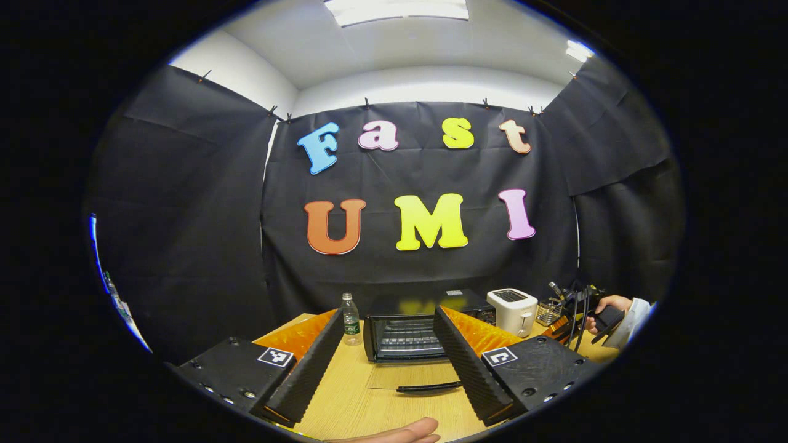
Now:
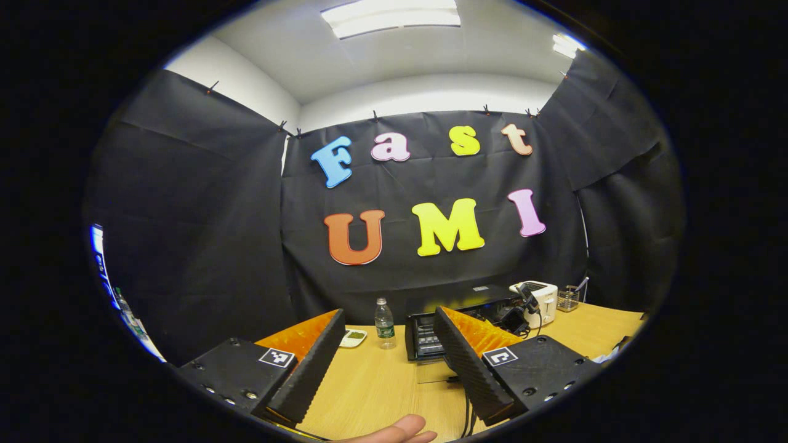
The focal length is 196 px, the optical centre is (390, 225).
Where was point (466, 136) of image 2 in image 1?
[460, 129]
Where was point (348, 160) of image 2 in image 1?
[334, 147]
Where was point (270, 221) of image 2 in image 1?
[251, 207]
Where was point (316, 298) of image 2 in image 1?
[292, 287]
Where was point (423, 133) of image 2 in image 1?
[415, 123]
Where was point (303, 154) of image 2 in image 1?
[290, 139]
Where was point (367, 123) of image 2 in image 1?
[357, 110]
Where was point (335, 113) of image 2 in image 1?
[329, 99]
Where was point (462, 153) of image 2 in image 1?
[453, 146]
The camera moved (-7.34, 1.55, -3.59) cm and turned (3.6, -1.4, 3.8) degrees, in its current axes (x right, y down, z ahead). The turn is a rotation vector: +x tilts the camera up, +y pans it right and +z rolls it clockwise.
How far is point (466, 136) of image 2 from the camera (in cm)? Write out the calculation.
Same point in image 1: (460, 129)
Lens distortion: too large to triangulate
Depth ≈ 102.3 cm
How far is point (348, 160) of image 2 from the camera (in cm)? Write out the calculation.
Same point in image 1: (334, 147)
Lens distortion: too large to triangulate
Depth ≈ 102.6 cm
